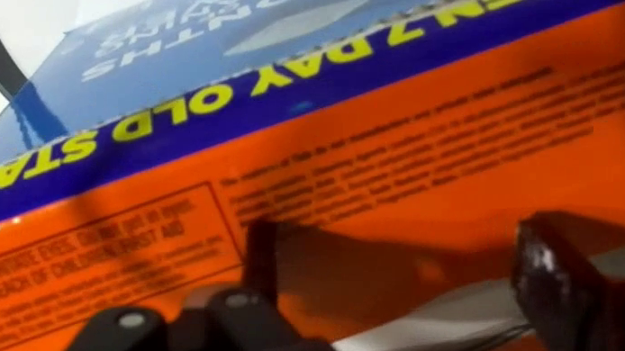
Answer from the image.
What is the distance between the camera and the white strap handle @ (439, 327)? 0.173 m
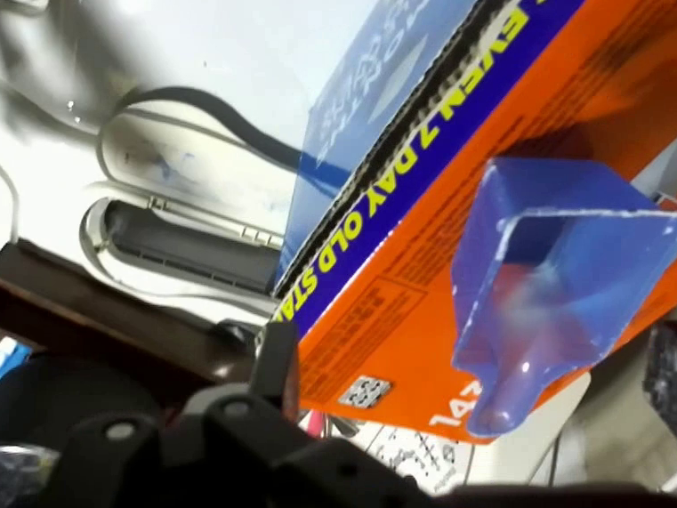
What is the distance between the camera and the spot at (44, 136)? 0.577 m
